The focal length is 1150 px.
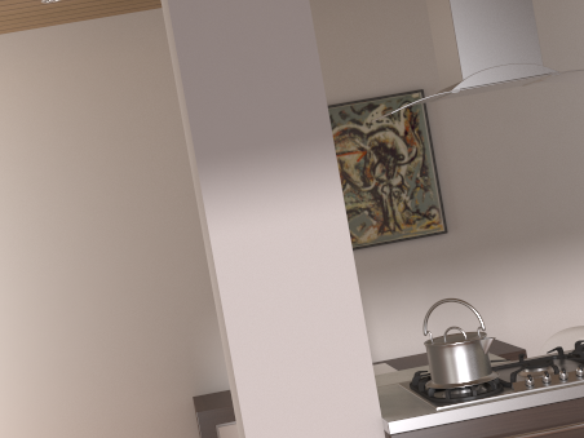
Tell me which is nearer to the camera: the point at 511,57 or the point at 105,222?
the point at 511,57

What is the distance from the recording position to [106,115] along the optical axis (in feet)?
20.1

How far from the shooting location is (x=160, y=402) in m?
6.17

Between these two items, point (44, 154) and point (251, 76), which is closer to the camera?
point (251, 76)

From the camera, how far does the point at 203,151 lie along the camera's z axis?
327cm

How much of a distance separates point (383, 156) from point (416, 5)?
0.85 metres

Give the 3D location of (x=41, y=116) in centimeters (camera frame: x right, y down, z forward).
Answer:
(-134, -55, 609)

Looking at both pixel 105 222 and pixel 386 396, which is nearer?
pixel 386 396

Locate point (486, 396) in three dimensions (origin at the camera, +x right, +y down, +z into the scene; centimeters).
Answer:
(56, 51, 335)

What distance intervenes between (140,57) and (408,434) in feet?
11.3

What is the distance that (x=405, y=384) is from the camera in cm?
376

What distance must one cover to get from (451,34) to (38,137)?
320cm

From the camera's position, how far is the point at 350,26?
6.30 m

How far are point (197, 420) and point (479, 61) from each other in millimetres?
3216

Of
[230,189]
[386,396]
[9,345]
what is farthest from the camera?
[9,345]

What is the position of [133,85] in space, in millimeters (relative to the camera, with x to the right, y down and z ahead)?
(-853, -716, 6154)

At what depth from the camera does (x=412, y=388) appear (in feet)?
12.0

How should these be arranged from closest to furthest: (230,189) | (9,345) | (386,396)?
1. (230,189)
2. (386,396)
3. (9,345)

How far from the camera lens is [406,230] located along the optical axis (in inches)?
249

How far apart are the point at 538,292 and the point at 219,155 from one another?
11.8 ft

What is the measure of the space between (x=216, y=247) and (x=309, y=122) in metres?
0.45

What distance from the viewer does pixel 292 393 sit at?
3.30 meters

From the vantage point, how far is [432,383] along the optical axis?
3.44 m
